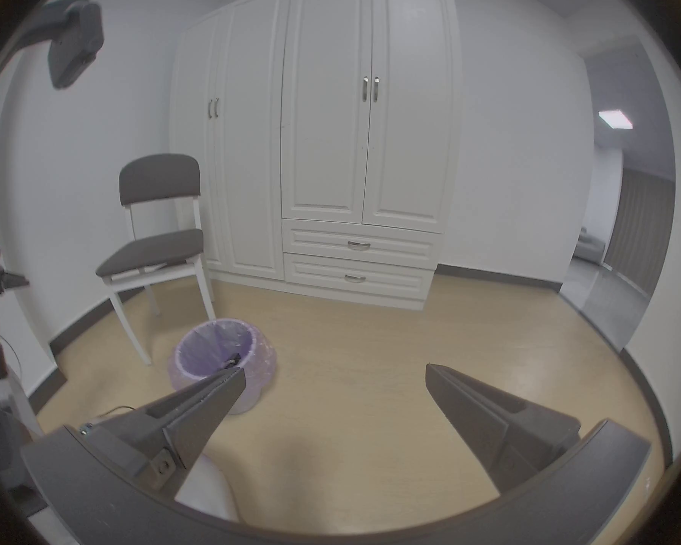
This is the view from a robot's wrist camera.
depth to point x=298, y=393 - 59.2 cm
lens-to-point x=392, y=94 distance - 63.8 cm
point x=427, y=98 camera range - 62.1 cm
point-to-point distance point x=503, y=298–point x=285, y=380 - 155.2 cm
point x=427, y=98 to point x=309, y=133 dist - 53.3 cm
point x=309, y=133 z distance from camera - 75.9 cm
